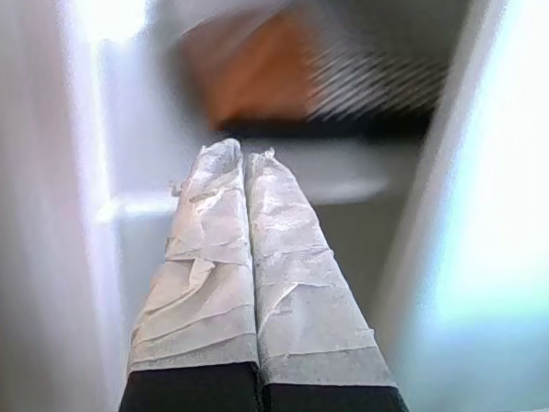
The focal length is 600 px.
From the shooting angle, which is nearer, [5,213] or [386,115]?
[5,213]

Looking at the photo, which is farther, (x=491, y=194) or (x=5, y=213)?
(x=491, y=194)

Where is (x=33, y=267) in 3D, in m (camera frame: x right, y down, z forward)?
(-0.239, 0.062, 0.570)

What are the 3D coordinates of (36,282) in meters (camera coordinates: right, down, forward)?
(-0.242, 0.078, 0.583)

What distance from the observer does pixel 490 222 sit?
2.474 feet

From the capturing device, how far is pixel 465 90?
24.48 inches

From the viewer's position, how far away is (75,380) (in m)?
0.707

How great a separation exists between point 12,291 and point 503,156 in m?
0.541

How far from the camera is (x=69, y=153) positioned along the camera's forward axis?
517mm

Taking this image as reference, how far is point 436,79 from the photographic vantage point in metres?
0.838

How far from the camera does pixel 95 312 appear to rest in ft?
2.117

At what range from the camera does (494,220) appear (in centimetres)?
75.3

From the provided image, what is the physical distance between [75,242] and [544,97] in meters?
0.498

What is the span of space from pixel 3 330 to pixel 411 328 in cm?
52.6

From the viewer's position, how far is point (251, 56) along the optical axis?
2.614 ft

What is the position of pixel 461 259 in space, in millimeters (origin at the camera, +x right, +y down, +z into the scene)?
(224, 65, 782)

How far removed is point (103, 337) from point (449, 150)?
0.433 metres

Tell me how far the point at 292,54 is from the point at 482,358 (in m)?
0.517

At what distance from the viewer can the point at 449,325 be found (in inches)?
33.96

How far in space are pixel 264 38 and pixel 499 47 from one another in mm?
341
